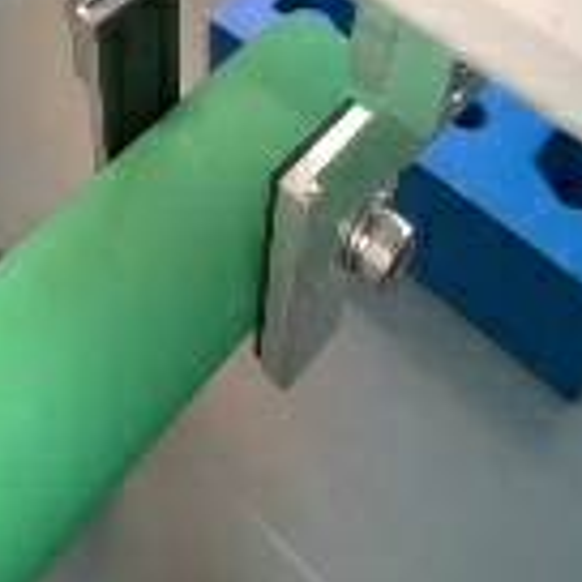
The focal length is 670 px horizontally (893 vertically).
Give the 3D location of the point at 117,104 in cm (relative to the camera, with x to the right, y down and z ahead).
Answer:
(-3.9, -3.2, 15.1)

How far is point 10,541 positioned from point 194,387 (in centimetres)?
4.5

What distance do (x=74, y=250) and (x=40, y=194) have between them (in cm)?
25.8

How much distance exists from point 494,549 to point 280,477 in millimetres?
91

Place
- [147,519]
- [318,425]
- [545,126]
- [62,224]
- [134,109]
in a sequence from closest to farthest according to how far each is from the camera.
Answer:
1. [62,224]
2. [134,109]
3. [147,519]
4. [318,425]
5. [545,126]

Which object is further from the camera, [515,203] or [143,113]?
[515,203]

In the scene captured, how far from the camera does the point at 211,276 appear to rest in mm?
134

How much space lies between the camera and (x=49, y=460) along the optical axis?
11.1 cm

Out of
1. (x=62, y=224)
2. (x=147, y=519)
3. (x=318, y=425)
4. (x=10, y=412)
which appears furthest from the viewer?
(x=318, y=425)

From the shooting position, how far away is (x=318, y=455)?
0.300 metres

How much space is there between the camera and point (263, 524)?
11.08 inches

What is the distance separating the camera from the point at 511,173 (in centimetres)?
32.3

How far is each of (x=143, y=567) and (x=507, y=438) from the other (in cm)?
16.8

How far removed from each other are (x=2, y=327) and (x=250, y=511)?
0.608ft

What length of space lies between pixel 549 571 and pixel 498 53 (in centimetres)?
25.0

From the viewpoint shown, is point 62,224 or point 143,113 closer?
point 62,224

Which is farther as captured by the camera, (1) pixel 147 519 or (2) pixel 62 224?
(1) pixel 147 519

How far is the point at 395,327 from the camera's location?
33.9 centimetres

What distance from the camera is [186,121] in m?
0.147

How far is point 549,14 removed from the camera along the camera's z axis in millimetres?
69

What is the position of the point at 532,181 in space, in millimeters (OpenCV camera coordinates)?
(105, -35, 322)

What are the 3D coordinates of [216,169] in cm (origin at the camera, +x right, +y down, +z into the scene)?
(-1.6, -1.9, 14.0)

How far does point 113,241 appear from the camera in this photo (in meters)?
0.127
